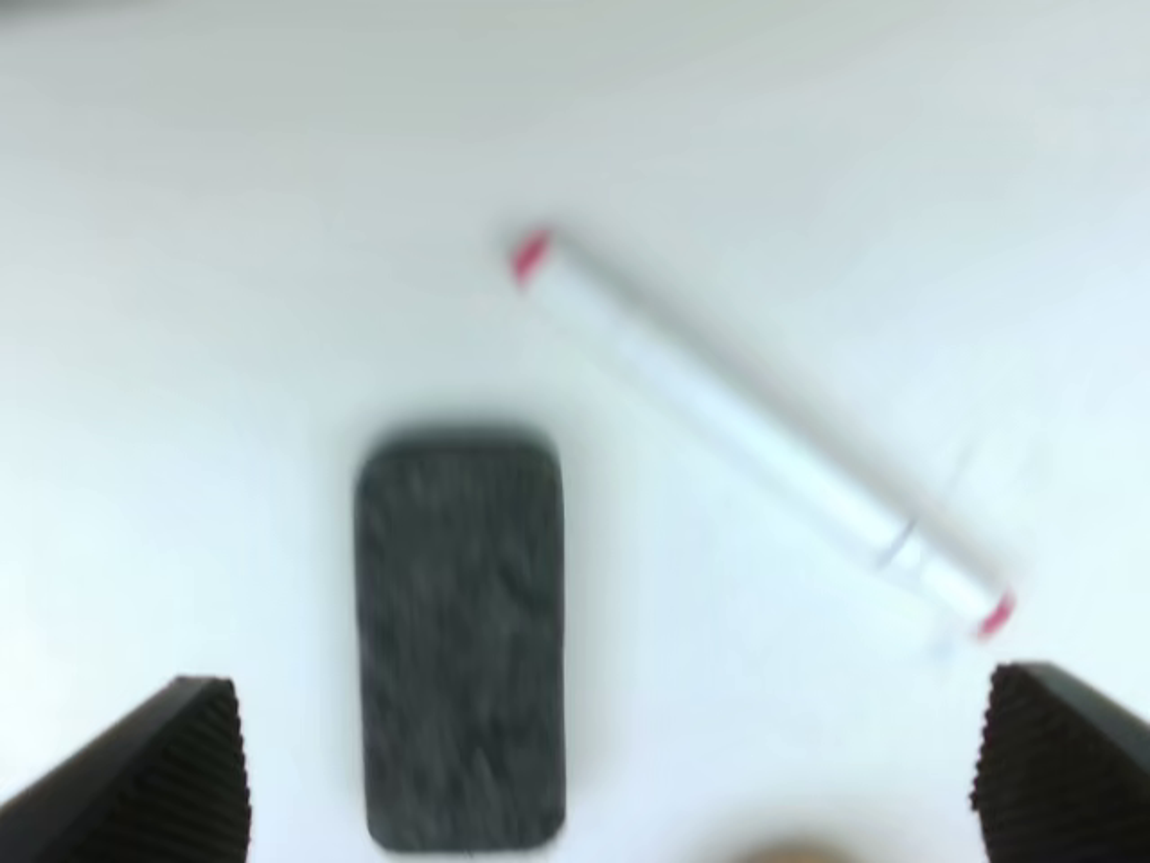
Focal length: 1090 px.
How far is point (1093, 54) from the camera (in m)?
0.26
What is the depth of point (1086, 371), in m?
0.28
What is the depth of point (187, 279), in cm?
26.2
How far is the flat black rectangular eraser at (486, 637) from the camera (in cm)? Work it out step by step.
Real size ≈ 5.0 cm
Edges: (358, 638), (563, 637)
Apparent size = √((563 - 358)² + (638 - 637)²) = 205 px
Distance from the camera = focal length × real size / apparent size = 1090 × 5.0 / 205 = 26.6 cm
